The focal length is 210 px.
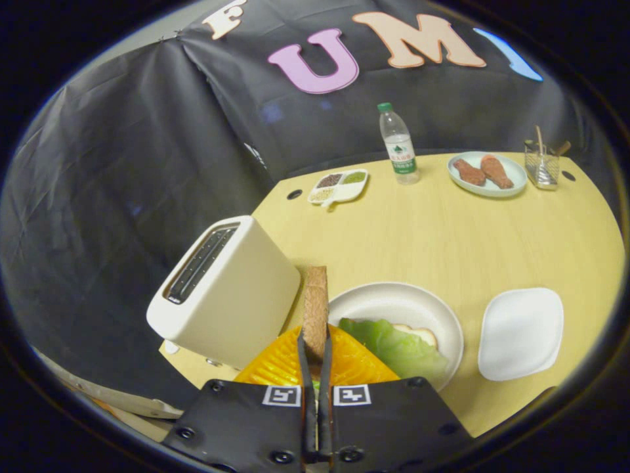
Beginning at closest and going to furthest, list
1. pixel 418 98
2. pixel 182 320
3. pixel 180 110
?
pixel 182 320, pixel 418 98, pixel 180 110

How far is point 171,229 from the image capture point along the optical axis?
0.63 meters

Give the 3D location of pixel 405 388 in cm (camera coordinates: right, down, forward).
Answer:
(3.5, 6.8, 5.8)

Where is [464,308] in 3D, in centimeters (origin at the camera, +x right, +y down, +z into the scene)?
(19.8, 10.6, 21.8)

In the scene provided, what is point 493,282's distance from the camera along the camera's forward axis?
221 millimetres

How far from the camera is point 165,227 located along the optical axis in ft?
2.01

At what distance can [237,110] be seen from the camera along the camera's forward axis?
66.9cm

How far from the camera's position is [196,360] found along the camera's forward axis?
29.0 cm

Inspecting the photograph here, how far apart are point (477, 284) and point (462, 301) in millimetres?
39

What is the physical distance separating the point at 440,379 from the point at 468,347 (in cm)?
6.3

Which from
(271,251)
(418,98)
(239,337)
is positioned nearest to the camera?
(239,337)

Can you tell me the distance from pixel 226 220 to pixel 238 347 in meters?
0.21

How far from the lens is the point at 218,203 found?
29.93 inches

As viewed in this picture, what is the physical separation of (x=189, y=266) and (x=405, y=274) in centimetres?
31.4

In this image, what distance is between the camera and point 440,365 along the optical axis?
0.16 metres

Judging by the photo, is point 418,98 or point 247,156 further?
point 247,156

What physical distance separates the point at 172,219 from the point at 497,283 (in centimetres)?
87.3

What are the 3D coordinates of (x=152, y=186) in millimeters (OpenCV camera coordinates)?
(-551, -202, 558)

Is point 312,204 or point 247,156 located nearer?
point 312,204

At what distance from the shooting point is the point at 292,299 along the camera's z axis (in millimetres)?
335

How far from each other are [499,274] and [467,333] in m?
0.11

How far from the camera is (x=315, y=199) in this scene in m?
0.55
